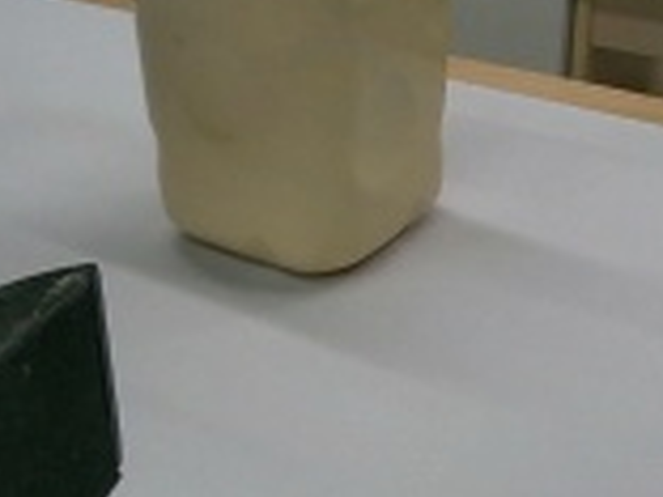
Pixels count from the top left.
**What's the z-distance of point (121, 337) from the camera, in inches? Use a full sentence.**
In camera coordinates, point (121, 337) has a depth of 11.4 in.

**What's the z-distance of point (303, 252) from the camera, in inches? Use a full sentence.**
In camera coordinates, point (303, 252) has a depth of 12.0 in.

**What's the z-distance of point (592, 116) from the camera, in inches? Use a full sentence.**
In camera coordinates, point (592, 116) has a depth of 17.2 in.

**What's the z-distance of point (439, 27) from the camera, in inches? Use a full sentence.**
In camera coordinates, point (439, 27) has a depth of 12.1 in.

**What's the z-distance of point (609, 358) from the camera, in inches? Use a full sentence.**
In camera coordinates, point (609, 358) has a depth of 10.5 in.

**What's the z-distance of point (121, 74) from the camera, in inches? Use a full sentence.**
In camera coordinates, point (121, 74) has a depth of 20.1 in.

